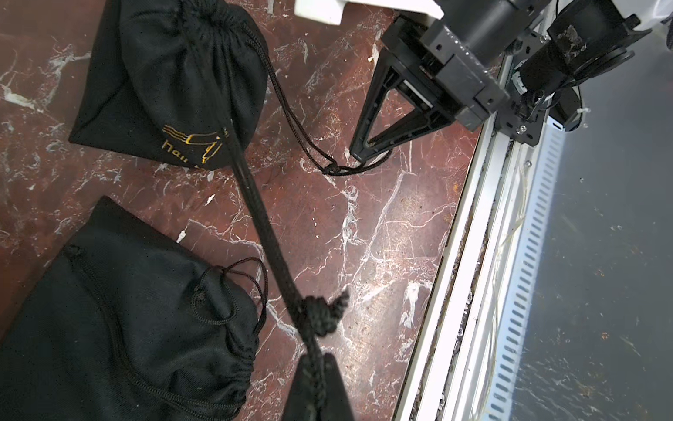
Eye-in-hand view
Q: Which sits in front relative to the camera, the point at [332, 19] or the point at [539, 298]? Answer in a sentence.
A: Looking at the point at [332, 19] and the point at [539, 298], what sits nearer the lens is the point at [332, 19].
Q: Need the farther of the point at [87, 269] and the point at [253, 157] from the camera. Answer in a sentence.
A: Measured from the camera, the farther of the point at [87, 269] and the point at [253, 157] is the point at [253, 157].
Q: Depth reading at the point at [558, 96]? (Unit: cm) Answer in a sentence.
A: The point at [558, 96] sits 47.7 centimeters from the camera.
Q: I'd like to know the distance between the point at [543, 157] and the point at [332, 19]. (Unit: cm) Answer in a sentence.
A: The straight-line distance between the point at [543, 157] and the point at [332, 19] is 43.6 centimeters.
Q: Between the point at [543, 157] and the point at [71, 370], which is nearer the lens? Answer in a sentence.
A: Of the two, the point at [71, 370] and the point at [543, 157], the one nearest the camera is the point at [71, 370].
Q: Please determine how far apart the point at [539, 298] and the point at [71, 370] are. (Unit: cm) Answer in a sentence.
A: The real-world distance between the point at [539, 298] and the point at [71, 370] is approximately 52.1 centimeters.
